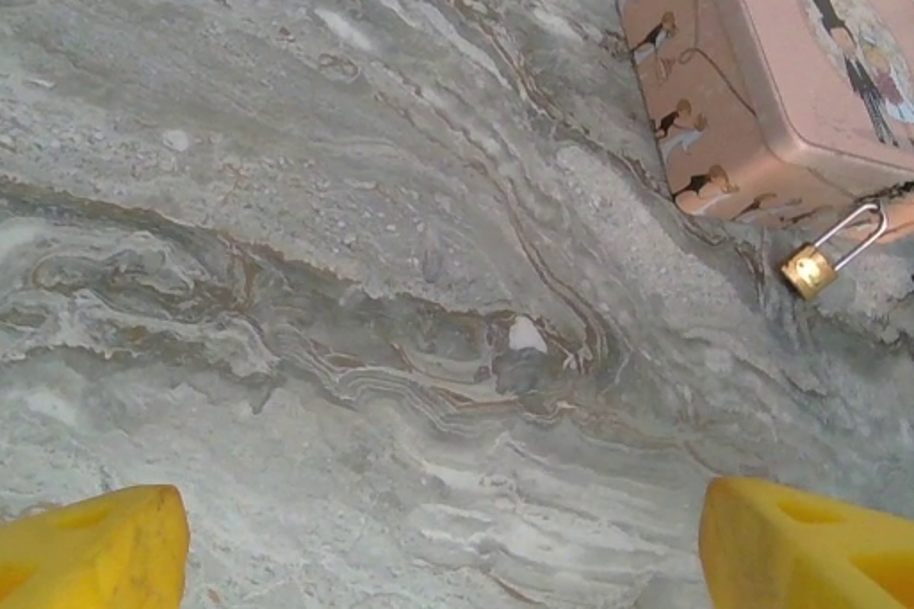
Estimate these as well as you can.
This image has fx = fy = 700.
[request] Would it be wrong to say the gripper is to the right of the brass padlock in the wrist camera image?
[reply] Yes.
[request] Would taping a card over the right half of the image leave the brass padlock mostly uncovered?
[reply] No.
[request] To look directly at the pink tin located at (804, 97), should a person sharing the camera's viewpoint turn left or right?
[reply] Right.
